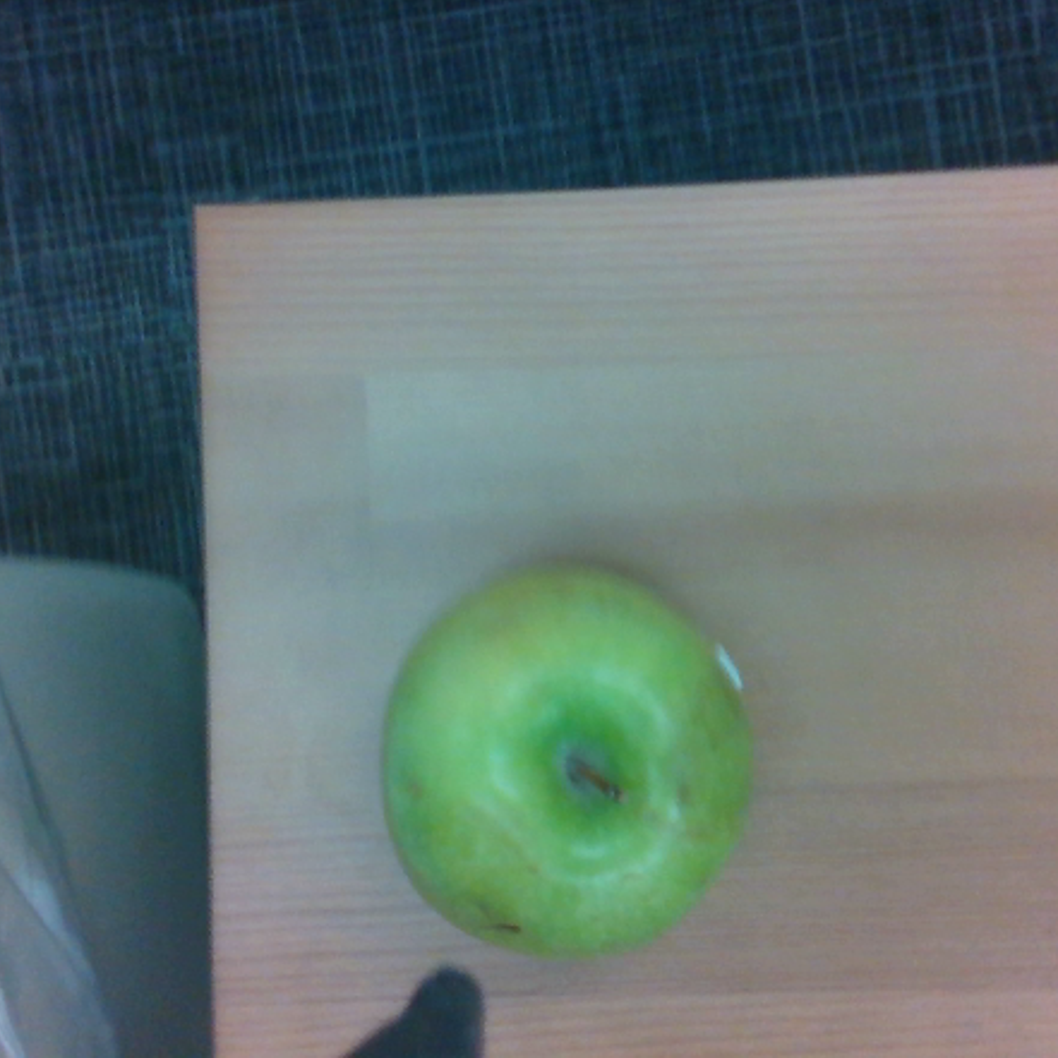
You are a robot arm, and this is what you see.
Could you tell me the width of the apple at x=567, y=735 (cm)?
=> 6.7 cm
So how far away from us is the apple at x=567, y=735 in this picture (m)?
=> 0.256 m
